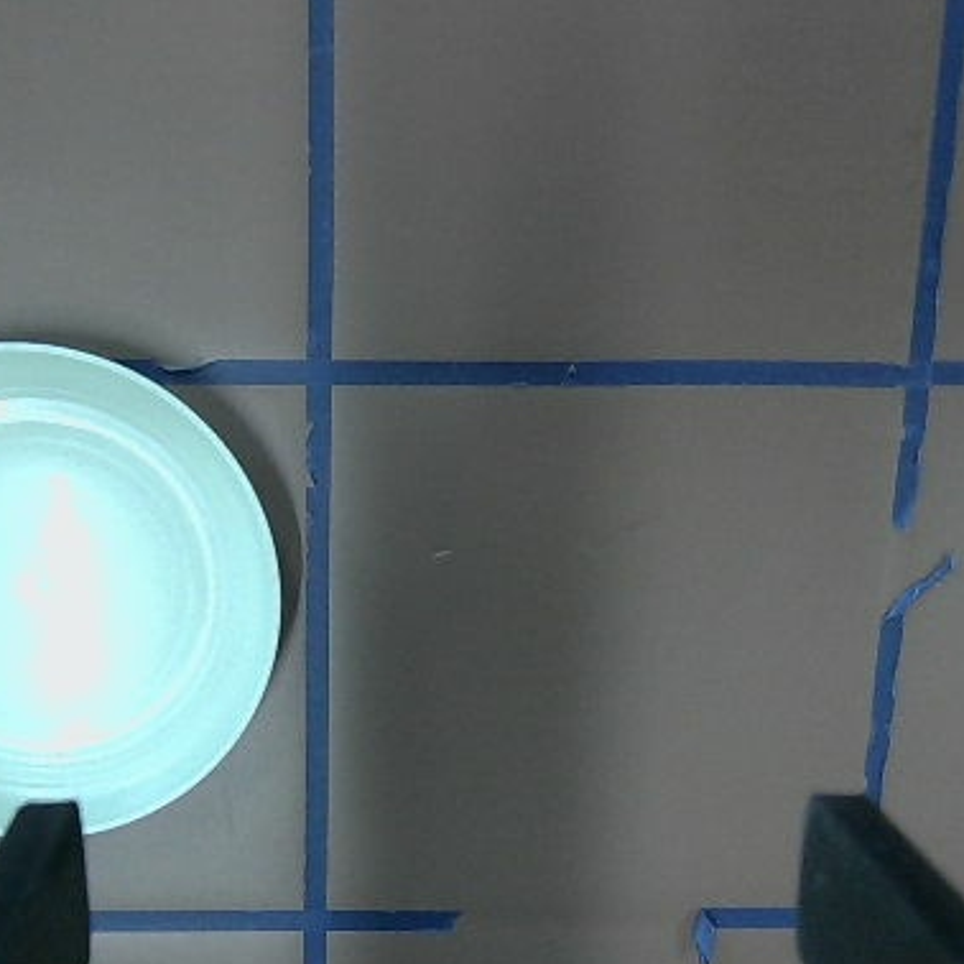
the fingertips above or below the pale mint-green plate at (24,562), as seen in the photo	below
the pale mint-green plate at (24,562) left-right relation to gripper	left
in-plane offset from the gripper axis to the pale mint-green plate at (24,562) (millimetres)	left by 149; down by 34
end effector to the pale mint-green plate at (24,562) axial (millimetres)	310
